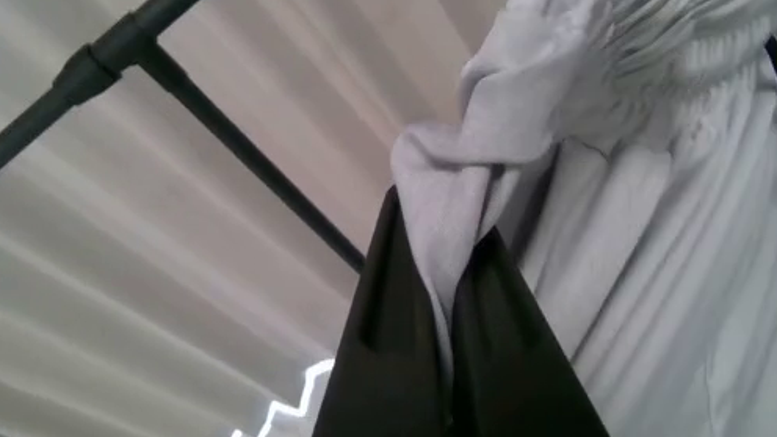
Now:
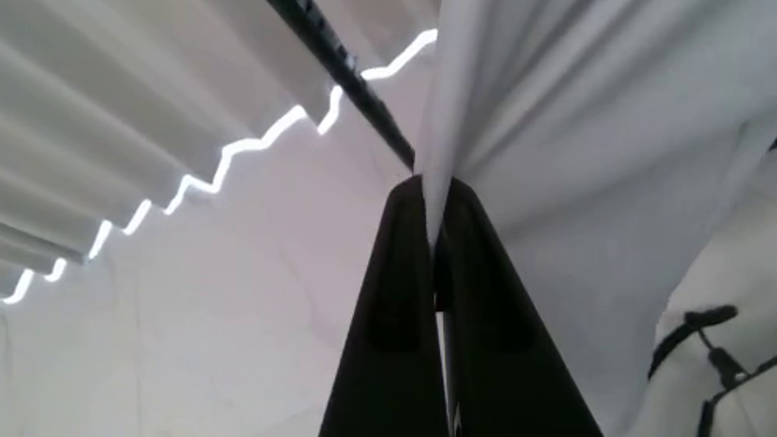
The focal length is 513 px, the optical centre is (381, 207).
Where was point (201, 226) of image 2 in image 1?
out of view
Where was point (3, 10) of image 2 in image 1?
[134, 286]
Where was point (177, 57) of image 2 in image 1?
[267, 299]
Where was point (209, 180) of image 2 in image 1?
[295, 405]
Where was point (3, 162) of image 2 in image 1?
[117, 410]
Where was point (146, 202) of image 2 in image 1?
[237, 433]
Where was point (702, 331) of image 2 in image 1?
out of view
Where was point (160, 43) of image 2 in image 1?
[253, 290]
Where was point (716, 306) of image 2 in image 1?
out of view
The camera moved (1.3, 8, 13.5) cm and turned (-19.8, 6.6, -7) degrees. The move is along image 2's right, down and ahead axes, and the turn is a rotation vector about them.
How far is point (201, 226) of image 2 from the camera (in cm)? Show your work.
In image 1: out of view, so can't triangulate
Depth by eye ≈ 144.7 cm
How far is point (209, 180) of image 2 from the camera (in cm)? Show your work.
In image 1: (295, 405)
Lens distortion: small
Corrected for the turn = (295, 405) rotated by (19.8, -6.6, 7) degrees = (228, 207)
Shift in y = 207 − 180 = 27 px
Pixels from centre = 207 − 207 = 0 px
Depth = (focal length × move down − pixels from centre × move ahead) / shift = (513 × 8 − 0 × 13.5) / 27 = (4104 − 0) / 27 = 4104 / 27 = 152.0 cm
